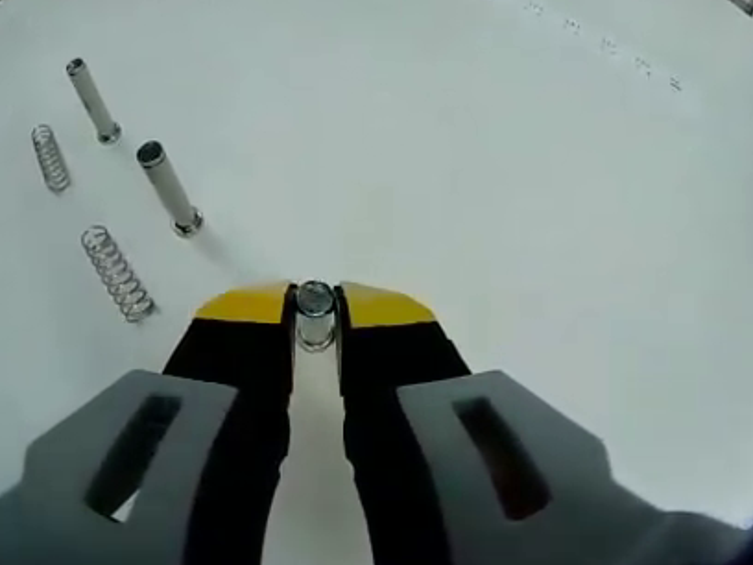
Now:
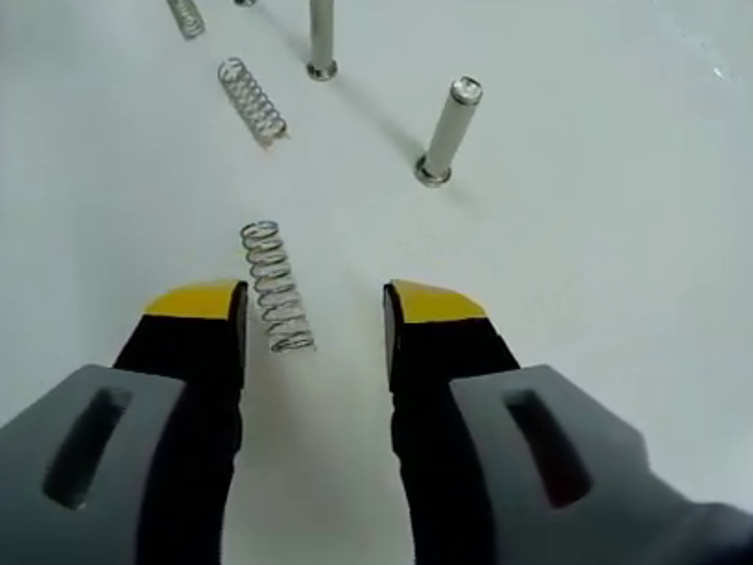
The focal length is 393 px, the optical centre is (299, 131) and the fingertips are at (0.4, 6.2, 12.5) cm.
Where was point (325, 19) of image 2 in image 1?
[168, 183]
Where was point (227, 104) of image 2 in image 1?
[96, 272]
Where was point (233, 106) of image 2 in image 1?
[101, 274]
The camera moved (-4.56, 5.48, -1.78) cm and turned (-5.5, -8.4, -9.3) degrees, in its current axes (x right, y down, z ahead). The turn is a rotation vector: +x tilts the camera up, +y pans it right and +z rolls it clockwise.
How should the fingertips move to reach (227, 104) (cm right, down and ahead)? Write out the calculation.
Match in image 1: (96, 272)
Lens distortion: too large to triangulate
Depth by eye ≈ 20.8 cm
Right of the camera = (x − centre x) × depth / focal length = (227 − 299) × 20.8 / 393 = -3.8 cm
Down from the camera = (y − centre y) × depth / focal length = (104 − 131) × 20.8 / 393 = -1.4 cm
Offset = (right, down, depth) − fingertips = (-3.8, -1.4, 20.8) − (0.4, 6.2, 12.5) = (-4.2, -7.6, 8.3) cm
Between the fingers? no
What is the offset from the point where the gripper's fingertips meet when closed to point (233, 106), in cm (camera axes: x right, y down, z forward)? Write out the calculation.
Match in image 1: (101, 274)
Lens distortion: too large to triangulate
Depth by eye ≈ 20.7 cm
Right of the camera = (x − centre x) × depth / focal length = (233 − 299) × 20.7 / 393 = -3.5 cm
Down from the camera = (y − centre y) × depth / focal length = (106 − 131) × 20.7 / 393 = -1.3 cm
Offset = (right, down, depth) − fingertips = (-3.5, -1.3, 20.7) − (0.4, 6.2, 12.5) = (-3.9, -7.5, 8.2) cm
Between the fingers? no
